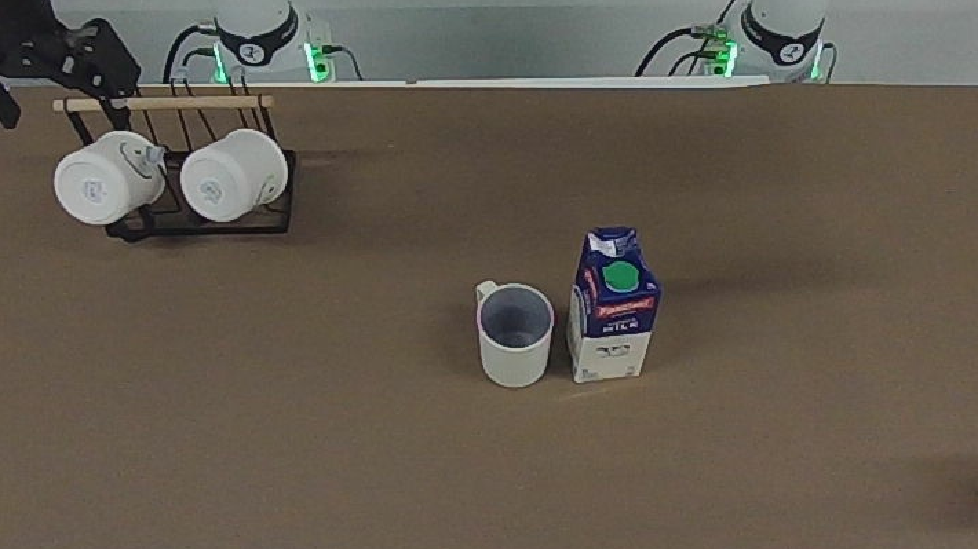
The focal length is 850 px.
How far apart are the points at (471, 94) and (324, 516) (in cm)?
63.8
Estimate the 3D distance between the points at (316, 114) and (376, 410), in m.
0.47
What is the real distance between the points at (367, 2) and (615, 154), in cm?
93.2
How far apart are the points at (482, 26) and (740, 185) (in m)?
0.98
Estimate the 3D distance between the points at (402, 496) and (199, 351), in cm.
30.2
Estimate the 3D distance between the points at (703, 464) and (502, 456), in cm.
21.8
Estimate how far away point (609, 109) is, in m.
1.23
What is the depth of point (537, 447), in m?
0.92
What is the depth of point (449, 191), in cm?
113.2
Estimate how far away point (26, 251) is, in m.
1.06
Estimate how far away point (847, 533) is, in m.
0.87
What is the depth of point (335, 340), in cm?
99.2
